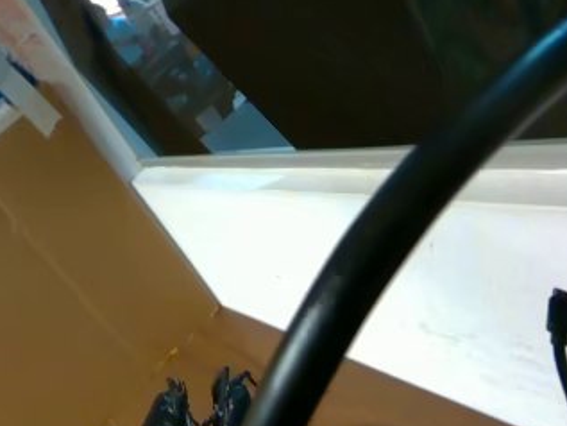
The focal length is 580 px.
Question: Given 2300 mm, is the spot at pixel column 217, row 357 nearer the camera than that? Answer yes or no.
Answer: Yes.

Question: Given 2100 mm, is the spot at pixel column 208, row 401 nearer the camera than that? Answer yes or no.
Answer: Yes.

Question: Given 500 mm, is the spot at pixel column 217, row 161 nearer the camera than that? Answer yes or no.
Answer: No.

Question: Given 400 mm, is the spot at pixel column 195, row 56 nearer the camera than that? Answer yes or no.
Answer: No.

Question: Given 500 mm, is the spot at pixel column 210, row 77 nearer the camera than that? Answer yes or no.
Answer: No.

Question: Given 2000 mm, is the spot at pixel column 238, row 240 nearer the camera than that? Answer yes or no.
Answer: Yes.

